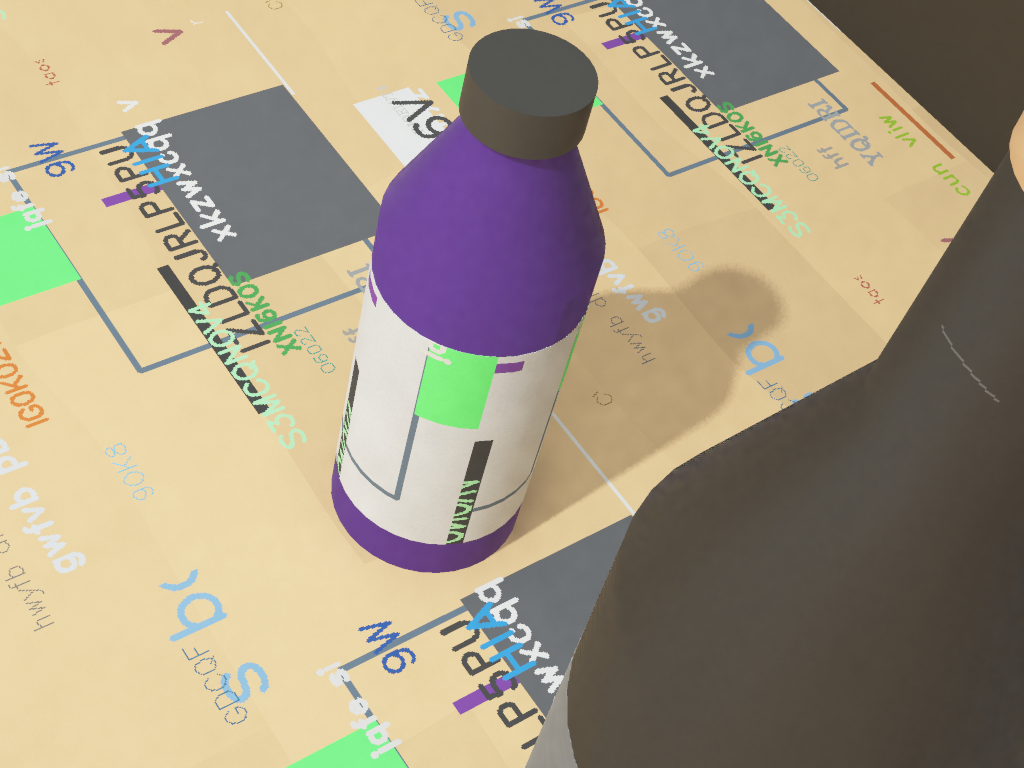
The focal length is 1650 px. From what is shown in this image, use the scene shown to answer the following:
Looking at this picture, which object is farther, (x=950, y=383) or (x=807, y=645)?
(x=807, y=645)

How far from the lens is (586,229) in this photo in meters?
0.397

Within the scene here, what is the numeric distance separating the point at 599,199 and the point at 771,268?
0.066m

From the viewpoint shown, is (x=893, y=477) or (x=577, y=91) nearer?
(x=893, y=477)

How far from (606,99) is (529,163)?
26.1 cm

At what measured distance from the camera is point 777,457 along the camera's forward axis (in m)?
0.238

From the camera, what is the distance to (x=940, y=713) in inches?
9.07

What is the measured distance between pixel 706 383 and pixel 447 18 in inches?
7.60

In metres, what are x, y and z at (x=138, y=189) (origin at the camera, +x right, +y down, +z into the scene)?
(-0.125, -0.065, 0.553)

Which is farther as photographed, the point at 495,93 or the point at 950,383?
the point at 495,93

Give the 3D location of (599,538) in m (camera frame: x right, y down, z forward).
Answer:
(0.026, 0.047, 0.498)

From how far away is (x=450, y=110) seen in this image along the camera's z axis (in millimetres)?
608

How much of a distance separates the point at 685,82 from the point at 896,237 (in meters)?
0.104

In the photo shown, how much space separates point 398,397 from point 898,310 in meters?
0.233

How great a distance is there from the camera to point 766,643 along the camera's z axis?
234mm

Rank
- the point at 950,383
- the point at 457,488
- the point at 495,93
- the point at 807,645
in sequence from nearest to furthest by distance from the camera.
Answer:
1. the point at 950,383
2. the point at 807,645
3. the point at 495,93
4. the point at 457,488

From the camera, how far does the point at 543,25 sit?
65.0 cm

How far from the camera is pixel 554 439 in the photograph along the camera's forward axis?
1.702ft

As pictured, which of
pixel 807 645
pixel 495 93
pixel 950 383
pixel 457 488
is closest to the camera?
pixel 950 383

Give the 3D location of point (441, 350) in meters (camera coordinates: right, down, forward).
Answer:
(-0.017, -0.008, 0.405)

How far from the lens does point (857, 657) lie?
228 mm

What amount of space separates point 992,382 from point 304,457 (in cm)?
32.0

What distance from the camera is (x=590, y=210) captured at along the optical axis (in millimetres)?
399
